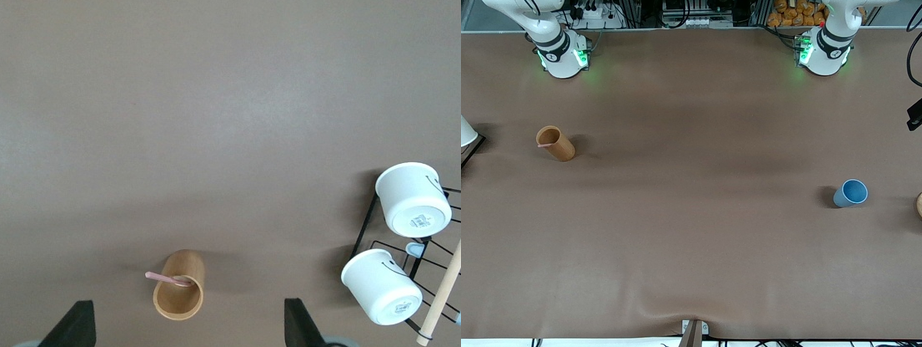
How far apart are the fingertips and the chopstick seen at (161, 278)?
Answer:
36.4 cm
